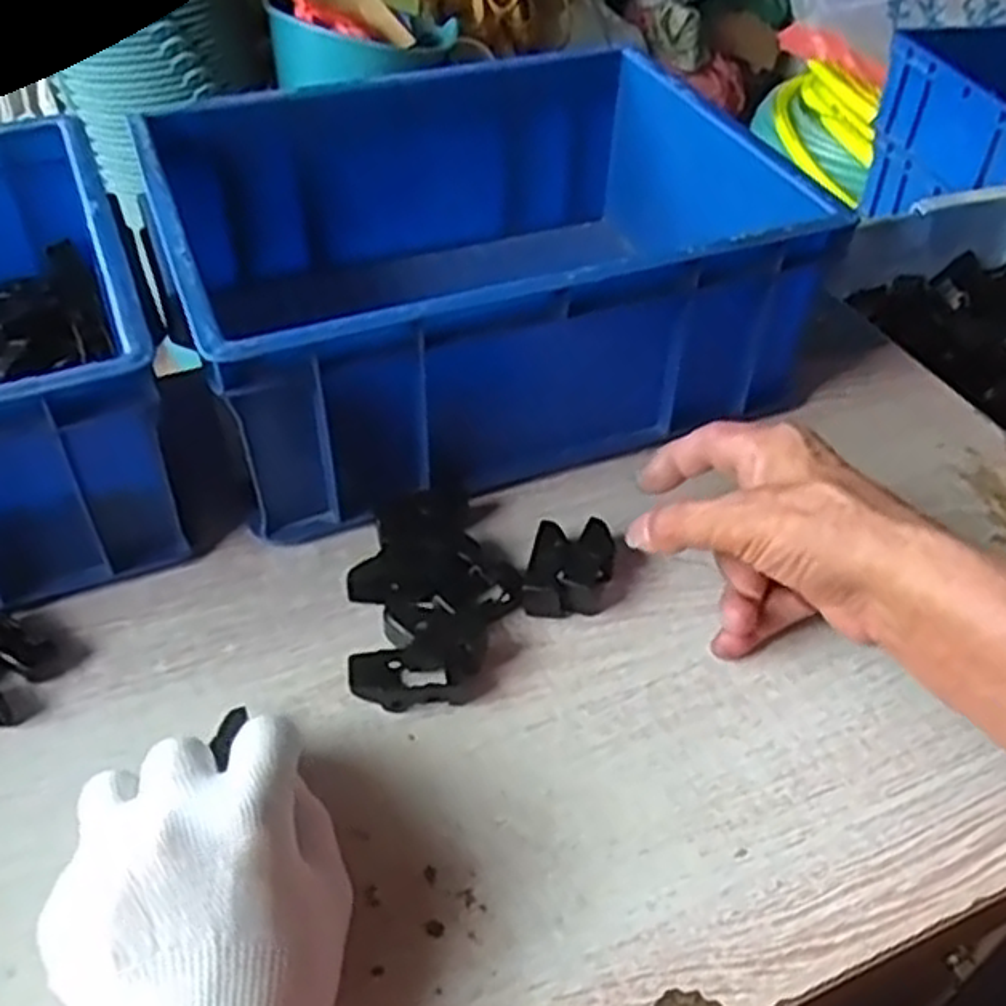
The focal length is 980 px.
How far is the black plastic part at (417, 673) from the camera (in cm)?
44.4
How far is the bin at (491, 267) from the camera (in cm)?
58.6
